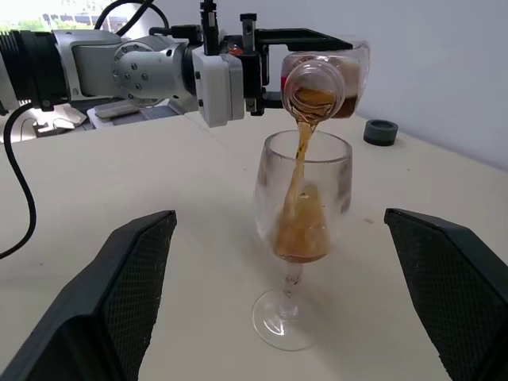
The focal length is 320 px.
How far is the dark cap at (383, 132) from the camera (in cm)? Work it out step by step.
Real size ≈ 6.1 cm
Opposite edges: (364, 129), (395, 135)
Size in pixels = √((395 − 364)² + (135 − 129)²) = 32 px
Depth = focal length × real size ÷ size in pixels = 320 × 6.1 ÷ 32 = 61.0 cm
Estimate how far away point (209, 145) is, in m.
0.638
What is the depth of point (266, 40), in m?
0.239
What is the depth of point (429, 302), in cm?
7.9
